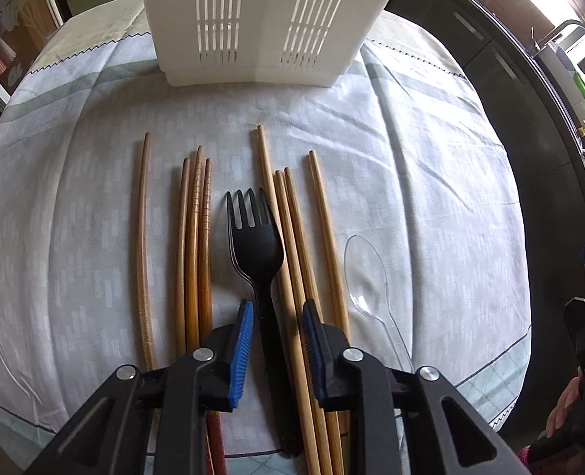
Operator: Depth of the surface at <336, 400> from the viewer (centimetres)? Answer in JSON.
Robot: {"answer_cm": 6.3}
Operator: Depth of the surface at <105, 318> from the viewer (centimetres)? Answer in JSON.
Robot: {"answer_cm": 10.9}
Operator: Depth of the surface at <75, 264> from the viewer (centimetres)? Answer in JSON.
Robot: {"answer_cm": 11.0}
